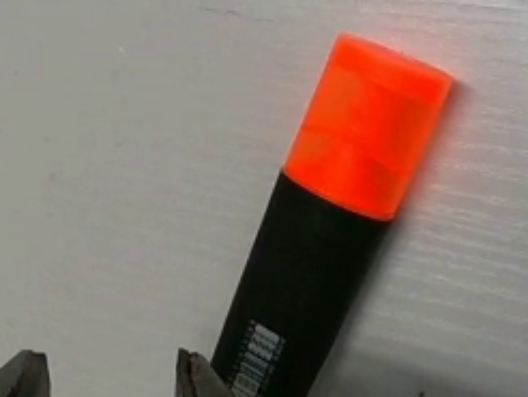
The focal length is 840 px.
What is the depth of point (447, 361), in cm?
19.1
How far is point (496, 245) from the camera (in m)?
0.180
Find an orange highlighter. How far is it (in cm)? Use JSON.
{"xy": [368, 125], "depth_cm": 17.5}
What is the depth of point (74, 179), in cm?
23.7
